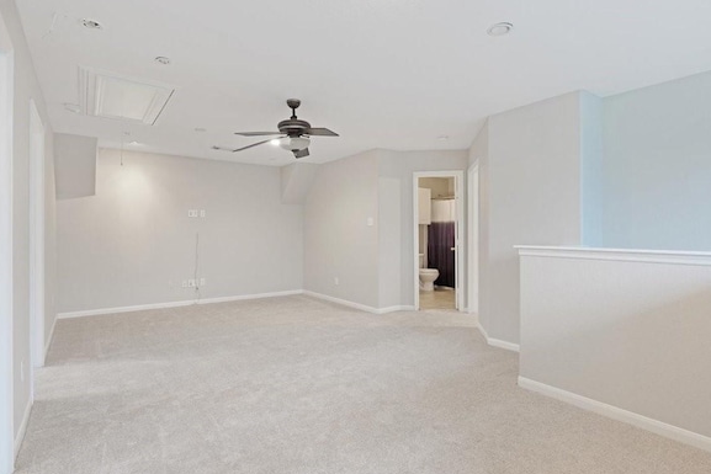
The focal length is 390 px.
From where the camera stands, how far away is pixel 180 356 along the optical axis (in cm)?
390

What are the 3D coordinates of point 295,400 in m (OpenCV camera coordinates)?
(-0.45, 1.20, 2.89)

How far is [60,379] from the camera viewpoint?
326cm

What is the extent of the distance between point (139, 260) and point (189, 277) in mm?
815

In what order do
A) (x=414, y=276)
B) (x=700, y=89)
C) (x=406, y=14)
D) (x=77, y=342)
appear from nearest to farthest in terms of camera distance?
(x=406, y=14)
(x=700, y=89)
(x=77, y=342)
(x=414, y=276)

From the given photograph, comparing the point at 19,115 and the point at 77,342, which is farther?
the point at 77,342

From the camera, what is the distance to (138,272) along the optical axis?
6.12m

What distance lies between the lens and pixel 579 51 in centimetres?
280

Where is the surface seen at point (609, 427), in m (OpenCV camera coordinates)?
(1.62, 1.22, 2.57)

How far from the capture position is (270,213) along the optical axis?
752 centimetres

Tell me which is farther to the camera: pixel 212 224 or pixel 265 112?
pixel 212 224

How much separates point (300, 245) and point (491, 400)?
5488 mm

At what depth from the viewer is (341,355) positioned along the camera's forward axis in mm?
3953

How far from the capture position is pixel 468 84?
3.40 meters

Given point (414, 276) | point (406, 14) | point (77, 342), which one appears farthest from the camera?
point (414, 276)

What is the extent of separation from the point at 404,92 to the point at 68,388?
3763mm

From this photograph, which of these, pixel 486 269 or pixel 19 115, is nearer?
pixel 19 115

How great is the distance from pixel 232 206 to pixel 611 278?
5.93 metres

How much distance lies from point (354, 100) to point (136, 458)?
3257 mm

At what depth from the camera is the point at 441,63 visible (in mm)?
2980

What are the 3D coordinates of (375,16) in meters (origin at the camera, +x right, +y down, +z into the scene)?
(0.11, -1.31, 2.30)

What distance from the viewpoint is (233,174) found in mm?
7036

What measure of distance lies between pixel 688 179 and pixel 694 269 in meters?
1.37
